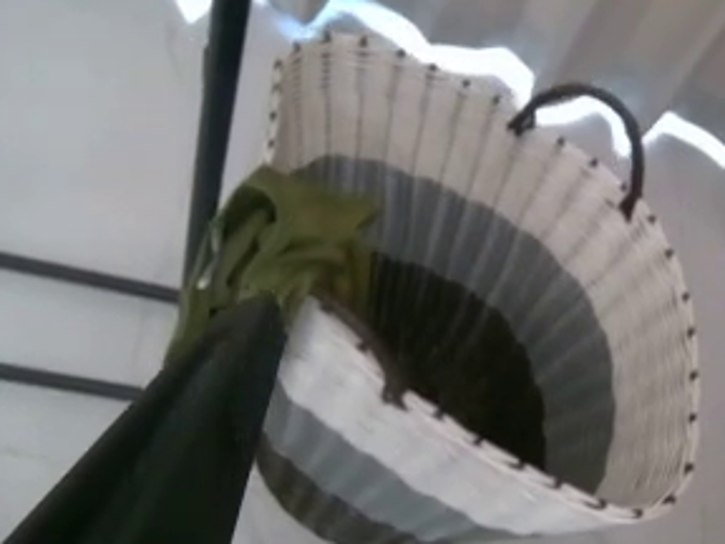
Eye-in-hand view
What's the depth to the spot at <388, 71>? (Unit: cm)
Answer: Close to 82.5 cm.
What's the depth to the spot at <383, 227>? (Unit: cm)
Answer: Close to 98.6 cm.
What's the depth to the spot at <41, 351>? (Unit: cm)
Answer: Close to 103.5 cm.
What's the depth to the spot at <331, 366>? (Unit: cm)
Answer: Close to 64.5 cm.
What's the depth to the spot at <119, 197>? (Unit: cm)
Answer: Close to 117.3 cm.
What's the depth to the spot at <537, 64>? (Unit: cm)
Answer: Close to 142.5 cm.
